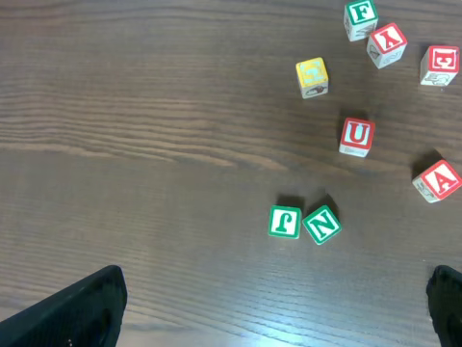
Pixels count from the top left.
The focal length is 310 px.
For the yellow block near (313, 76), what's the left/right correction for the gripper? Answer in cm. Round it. Maybe 4 centimetres to the right.
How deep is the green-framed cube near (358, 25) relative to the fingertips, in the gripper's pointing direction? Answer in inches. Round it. Around 12 inches to go.
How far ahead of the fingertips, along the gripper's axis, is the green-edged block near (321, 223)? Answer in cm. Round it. The green-edged block near (321, 223): 19 centimetres.
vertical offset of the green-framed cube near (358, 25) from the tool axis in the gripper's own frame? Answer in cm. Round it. In gripper coordinates, the vertical correction needed to align with the green-framed cube near (358, 25) is 7 centimetres up.
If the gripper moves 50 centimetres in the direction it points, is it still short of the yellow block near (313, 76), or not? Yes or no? No.
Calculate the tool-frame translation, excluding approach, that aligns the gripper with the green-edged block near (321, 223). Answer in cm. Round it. Move 5 centimetres to the right and 11 centimetres down.
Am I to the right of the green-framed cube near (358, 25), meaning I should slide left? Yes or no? No.
